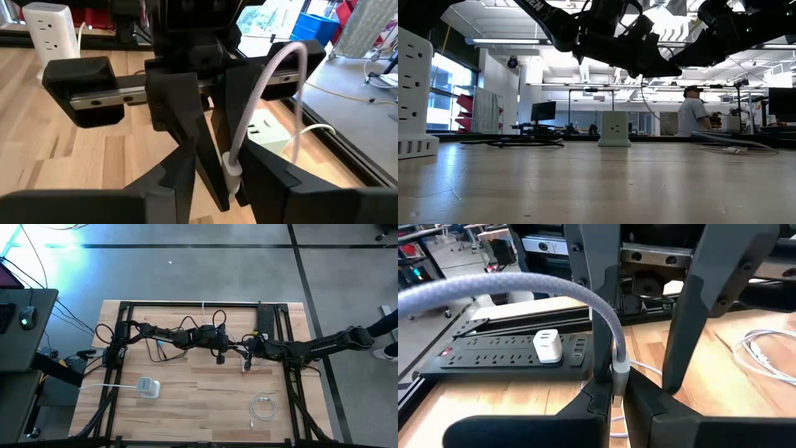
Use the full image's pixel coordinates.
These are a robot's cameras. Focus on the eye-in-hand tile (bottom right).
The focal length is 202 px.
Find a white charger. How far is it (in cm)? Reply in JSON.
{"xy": [547, 345], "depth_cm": 28.9}
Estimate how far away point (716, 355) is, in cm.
31.4
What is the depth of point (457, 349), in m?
0.361
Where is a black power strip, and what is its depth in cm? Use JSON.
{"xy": [510, 351], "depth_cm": 33.6}
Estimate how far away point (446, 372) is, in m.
0.325
